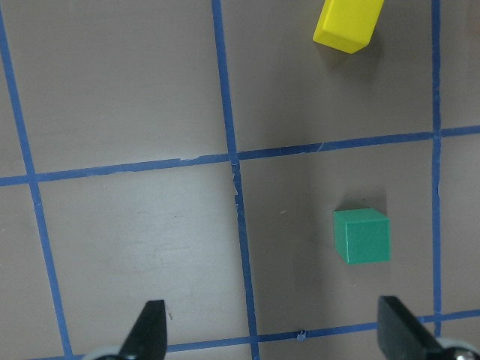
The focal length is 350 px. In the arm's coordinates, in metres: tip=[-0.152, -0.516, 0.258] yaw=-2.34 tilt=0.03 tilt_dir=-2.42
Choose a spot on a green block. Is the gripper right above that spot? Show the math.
Green block: at (362, 229)
Spot straight below the gripper: (248, 203)
Error right in the picture ≈ 0.123 m
Error up in the picture ≈ -0.022 m
Picture right, in the arm's axes = (cos(yaw), sin(yaw)) = (cos(-2.34), sin(-2.34)) = (-0.696, -0.718)
Picture up, in the arm's axes = (-sin(yaw), cos(yaw)) = (0.718, -0.696)
Move = error right × picture right + error up × picture up = 0.123 × (-0.696, -0.718) + (-0.022) × (0.718, -0.696) = (-0.101, -0.073) m
New position = tip + move = (-0.152, -0.516) + (-0.101, -0.073) = (-0.253, -0.589) m
Distance to move = √((-0.101)² + (-0.073)²) = 0.125 m
Lined up (within 0.02 m)? 0.125 ≥ 0.02, so no
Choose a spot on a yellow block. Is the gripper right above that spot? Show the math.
Yellow block: at (347, 22)
Spot straight below the gripper: (248, 203)
Error right in the picture ≈ 0.099 m
Error up in the picture ≈ 0.191 m
Picture right, in the arm's axes = (cos(yaw), sin(yaw)) = (cos(-2.34), sin(-2.34)) = (-0.696, -0.718)
Picture up, in the arm's axes = (-sin(yaw), cos(yaw)) = (0.718, -0.696)
Move = error right × picture right + error up × picture up = 0.099 × (-0.696, -0.718) + 0.191 × (0.718, -0.696) = (0.068, -0.204) m
New position = tip + move = (-0.152, -0.516) + (0.068, -0.204) = (-0.084, -0.720) m
Distance to move = √(0.068² + (-0.204)²) = 0.215 m
Lined up (within 0.02 m)? 0.215 ≥ 0.02, so no
